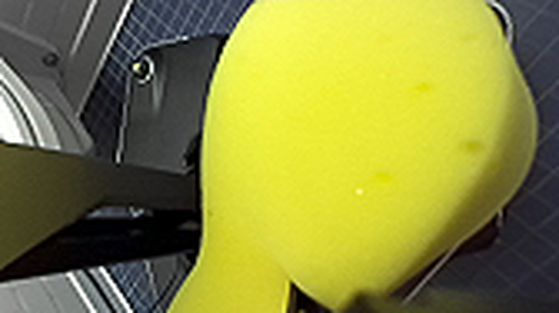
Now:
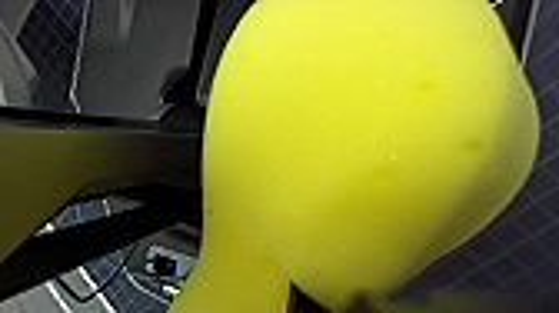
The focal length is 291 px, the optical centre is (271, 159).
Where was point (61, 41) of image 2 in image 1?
[114, 112]
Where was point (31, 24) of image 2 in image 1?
[92, 102]
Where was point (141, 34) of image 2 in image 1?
[169, 109]
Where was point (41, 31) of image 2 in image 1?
[99, 106]
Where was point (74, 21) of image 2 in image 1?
[124, 96]
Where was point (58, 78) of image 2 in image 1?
[110, 144]
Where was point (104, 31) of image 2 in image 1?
[141, 109]
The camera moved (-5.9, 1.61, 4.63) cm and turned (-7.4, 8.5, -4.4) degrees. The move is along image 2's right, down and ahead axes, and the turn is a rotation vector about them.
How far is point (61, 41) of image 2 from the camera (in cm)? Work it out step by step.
Same point in image 1: (114, 112)
Lens distortion: small
Corrected for the turn = (114, 112) rotated by (7.4, -8.5, 4.4) degrees = (52, 50)
Parallax in x = 52 - 61 = -9 px, too small to triangulate
Estimated depth ~ 91.8 cm
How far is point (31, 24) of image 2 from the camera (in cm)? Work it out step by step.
Same point in image 1: (92, 102)
Lens distortion: small
Corrected for the turn = (92, 102) rotated by (7.4, -8.5, 4.4) degrees = (24, 35)
Parallax in y = 35 - 24 = 11 px
Pixels from centre = 35 - 159 = -124 px
Depth = (focal length * move down - pixels from centre * move ahead) / parallax = (291 * 1.61 - (-124) * 4.63) / 11 = (468.51 - (-574.12)) / 11 = 1042.63 / 11 = 94.8 cm
